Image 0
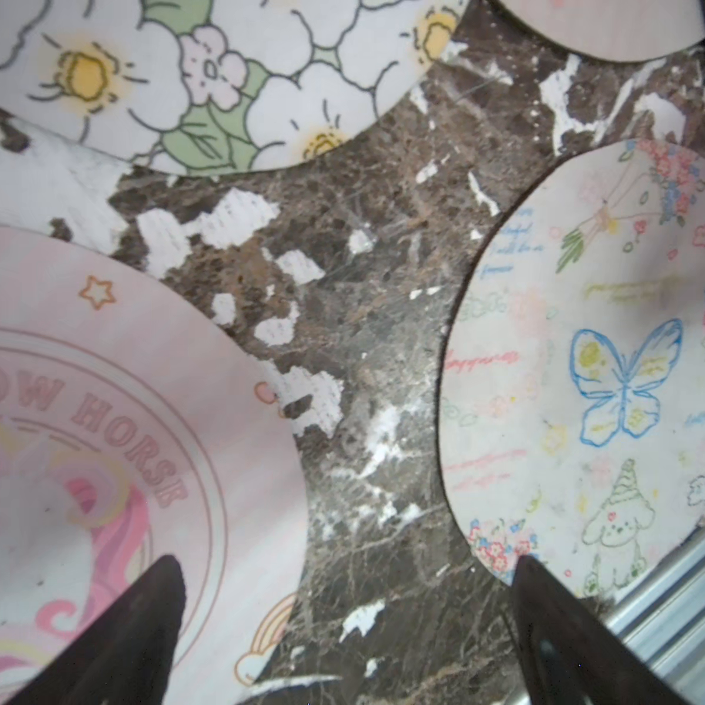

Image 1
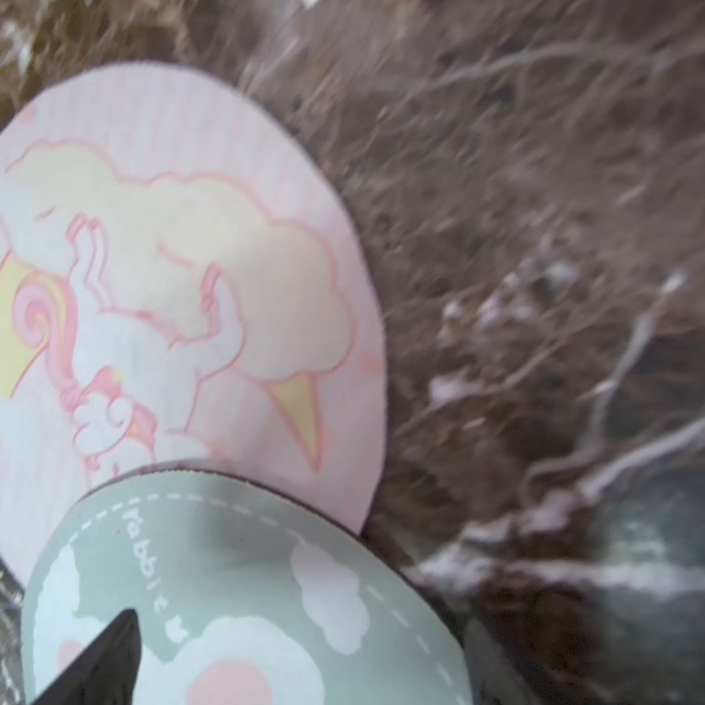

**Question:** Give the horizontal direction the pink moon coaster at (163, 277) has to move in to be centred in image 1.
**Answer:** right

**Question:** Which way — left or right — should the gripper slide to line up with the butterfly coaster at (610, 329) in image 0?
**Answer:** right

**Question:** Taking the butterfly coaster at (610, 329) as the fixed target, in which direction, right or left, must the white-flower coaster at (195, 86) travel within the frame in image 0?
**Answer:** right

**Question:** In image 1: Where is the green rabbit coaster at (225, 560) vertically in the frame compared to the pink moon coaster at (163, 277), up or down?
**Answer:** down

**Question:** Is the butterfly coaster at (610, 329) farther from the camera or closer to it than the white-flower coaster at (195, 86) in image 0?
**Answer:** farther

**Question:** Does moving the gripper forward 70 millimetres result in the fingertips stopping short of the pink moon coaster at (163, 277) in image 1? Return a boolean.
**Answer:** False

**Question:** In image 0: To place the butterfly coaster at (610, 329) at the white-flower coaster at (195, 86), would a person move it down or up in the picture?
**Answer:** up

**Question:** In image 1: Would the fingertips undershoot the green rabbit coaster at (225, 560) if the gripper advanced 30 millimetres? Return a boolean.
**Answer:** False

